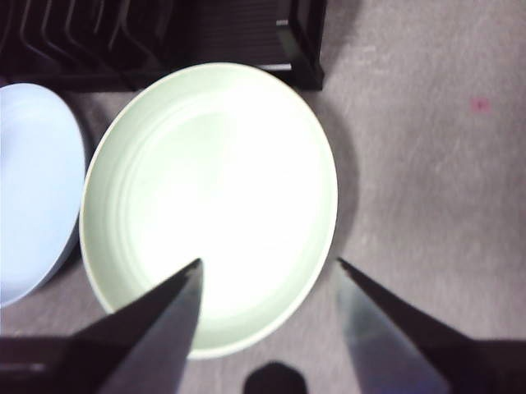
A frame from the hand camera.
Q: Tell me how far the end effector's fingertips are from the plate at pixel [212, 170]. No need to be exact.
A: The straight-line distance between the gripper tips and the plate at pixel [212, 170] is 16 cm.
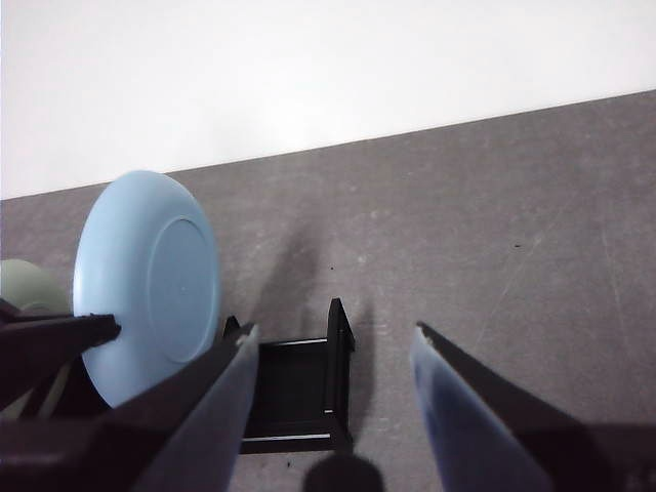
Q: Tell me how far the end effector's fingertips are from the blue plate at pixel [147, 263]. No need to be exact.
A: The straight-line distance between the gripper tips and the blue plate at pixel [147, 263] is 23 cm.
